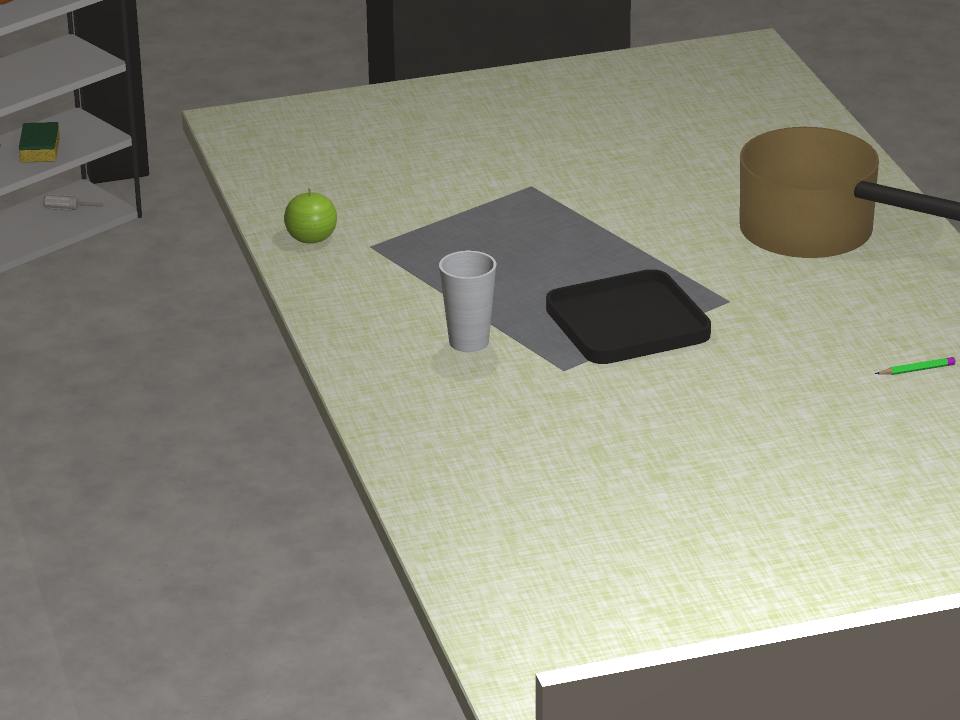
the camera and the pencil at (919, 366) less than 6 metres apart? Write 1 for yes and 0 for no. 1
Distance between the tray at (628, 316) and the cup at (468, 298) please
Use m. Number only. 0.22
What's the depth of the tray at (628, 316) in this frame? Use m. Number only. 3.62
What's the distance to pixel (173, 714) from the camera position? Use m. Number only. 3.97
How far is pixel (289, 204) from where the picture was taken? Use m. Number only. 3.77
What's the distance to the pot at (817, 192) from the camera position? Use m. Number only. 3.69
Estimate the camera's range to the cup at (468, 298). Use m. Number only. 3.52
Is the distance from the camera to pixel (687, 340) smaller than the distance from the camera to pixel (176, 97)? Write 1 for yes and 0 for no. 1
